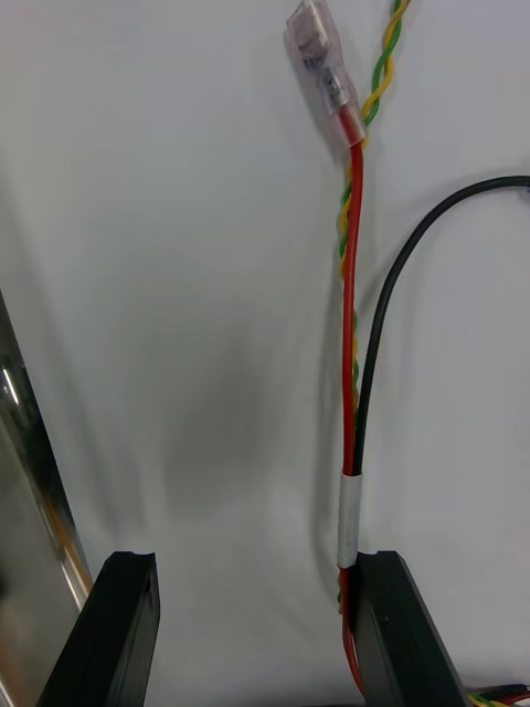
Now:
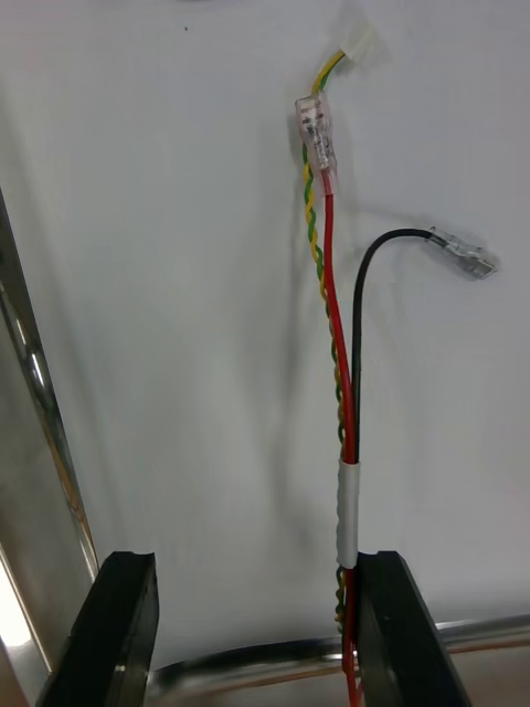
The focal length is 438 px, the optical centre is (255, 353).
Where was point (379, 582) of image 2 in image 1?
on the gripper
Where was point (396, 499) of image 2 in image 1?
[480, 542]
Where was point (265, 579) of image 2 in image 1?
[307, 634]
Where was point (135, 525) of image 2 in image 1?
hidden
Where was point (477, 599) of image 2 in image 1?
out of view
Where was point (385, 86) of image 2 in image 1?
out of view
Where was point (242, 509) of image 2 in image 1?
[278, 551]
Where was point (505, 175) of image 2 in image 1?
out of view
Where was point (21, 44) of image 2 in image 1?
out of view
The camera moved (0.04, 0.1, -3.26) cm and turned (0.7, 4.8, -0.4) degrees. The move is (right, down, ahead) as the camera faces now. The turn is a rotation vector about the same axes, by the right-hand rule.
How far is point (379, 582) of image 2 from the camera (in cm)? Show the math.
In image 1: it moves with the camera, so can't triangulate
Estimated depth ≈ 9.1 cm
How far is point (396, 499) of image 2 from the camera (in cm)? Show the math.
In image 1: (480, 542)
Lens distortion: small
Without the rotation = (480, 542) rotated by (-0.7, -4.8, 0.4) degrees = (435, 542)
Disparity in y = 542 − 499 = 43 px
Pixels from centre = 542 − 353 = 189 px
Depth = (focal length × move down − pixels from centre × move ahead) / disparity = (438 × 0.1 − 189 × (-3.26)) / 43 = (43.8 − (-616.14)) / 43 = 659.94 / 43 = 15.3 cm
